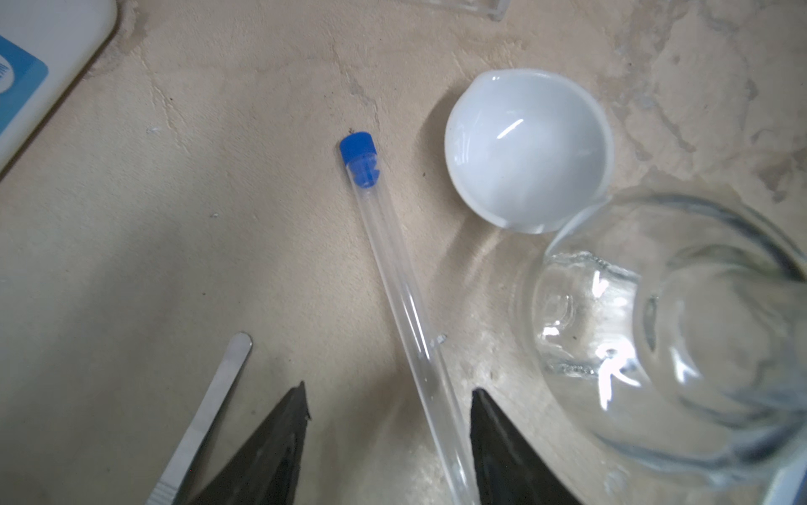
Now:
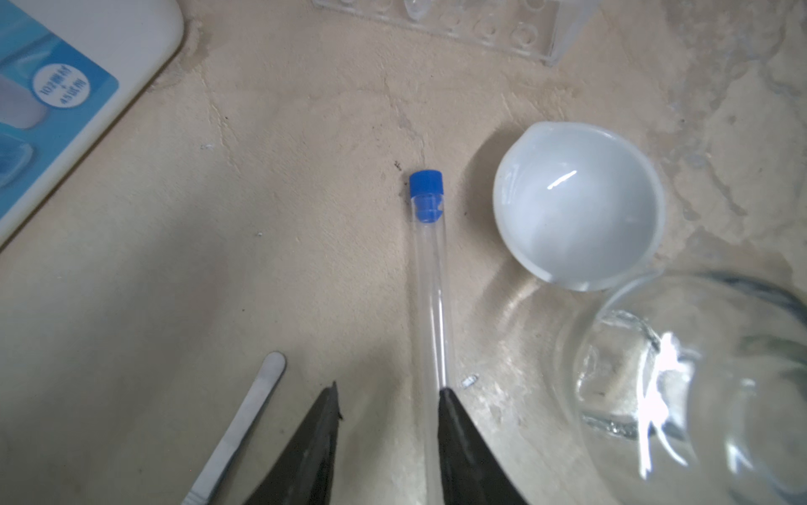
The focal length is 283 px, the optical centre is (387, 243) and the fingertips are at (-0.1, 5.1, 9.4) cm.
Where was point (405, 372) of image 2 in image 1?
[374, 338]
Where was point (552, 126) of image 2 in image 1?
[497, 74]
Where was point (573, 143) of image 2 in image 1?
[518, 90]
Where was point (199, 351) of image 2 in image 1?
[161, 340]
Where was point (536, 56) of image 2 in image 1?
[483, 11]
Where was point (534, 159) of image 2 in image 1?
[482, 110]
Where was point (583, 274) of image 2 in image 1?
[539, 217]
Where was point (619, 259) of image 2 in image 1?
[573, 198]
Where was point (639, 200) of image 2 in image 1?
[589, 140]
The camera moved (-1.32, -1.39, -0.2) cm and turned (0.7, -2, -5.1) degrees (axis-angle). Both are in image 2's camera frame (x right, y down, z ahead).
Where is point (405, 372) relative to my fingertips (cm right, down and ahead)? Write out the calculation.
In image 1: (374, 338)
Lens distortion: small
Without the rotation = (374, 338) rotated by (-0.7, 2, 5.1) degrees = (375, 341)
Parallax in y = 341 - 372 = -31 px
Pixels from centre = 341 - 243 = 98 px
Depth = (focal length * move down - pixels from centre * move ahead) / parallax = (283 * (-1.39) - 98 * (-0.2)) / (-31) = (-393.37 - (-19.6)) / (-31) = -373.77 / (-31) = 12.1 cm
Right of the camera: about 0.8 cm
Down from the camera: about 5.1 cm
Offset = (right, down, depth) - fingertips = (0.8, 5.1, 12.1) - (-0.1, 5.1, 9.4) = (0.9, 0.0, 2.7) cm
Would the fingertips close on that exact spot? no
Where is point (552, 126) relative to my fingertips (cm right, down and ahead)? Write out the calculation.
In image 1: (497, 74)
Lens distortion: small, but non-square pixels can throw off triangulation
Depth by eye: about 11.7 cm
Right of the camera: about 6.9 cm
Down from the camera: about -4.6 cm
Offset = (right, down, depth) - fingertips = (6.9, -4.6, 11.7) - (-0.1, 5.1, 9.4) = (7.0, -9.7, 2.3) cm
Would the fingertips close on that exact spot? no
